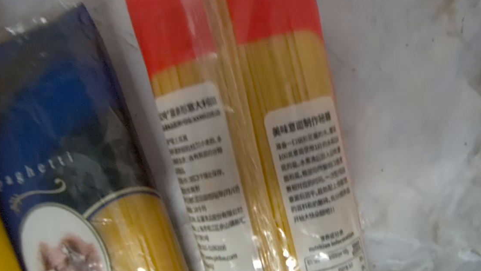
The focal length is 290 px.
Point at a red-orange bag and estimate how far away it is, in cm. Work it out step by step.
Pixel: (262, 141)
Endpoints: (180, 185), (343, 152)
Size in pixels = sqrt((343 - 180)^2 + (185 - 152)^2) = 166 px
Real size ≈ 7.8 cm
Depth = focal length * real size / size in pixels = 290 * 7.8 / 166 = 13.6 cm
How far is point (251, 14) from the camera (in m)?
0.126
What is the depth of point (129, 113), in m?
0.145
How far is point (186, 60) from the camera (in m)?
0.126
